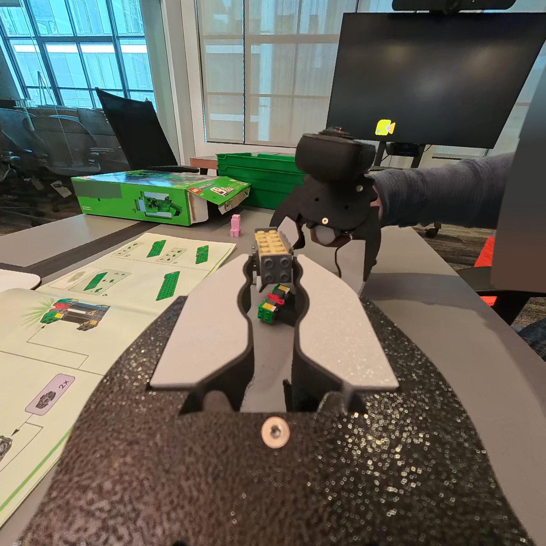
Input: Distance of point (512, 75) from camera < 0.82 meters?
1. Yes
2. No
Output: 2.
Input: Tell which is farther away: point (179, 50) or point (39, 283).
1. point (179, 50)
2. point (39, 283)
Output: 1.
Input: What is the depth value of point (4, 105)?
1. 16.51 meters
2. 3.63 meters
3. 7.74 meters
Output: 2.
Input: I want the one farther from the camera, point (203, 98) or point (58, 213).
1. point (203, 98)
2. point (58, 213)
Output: 1.
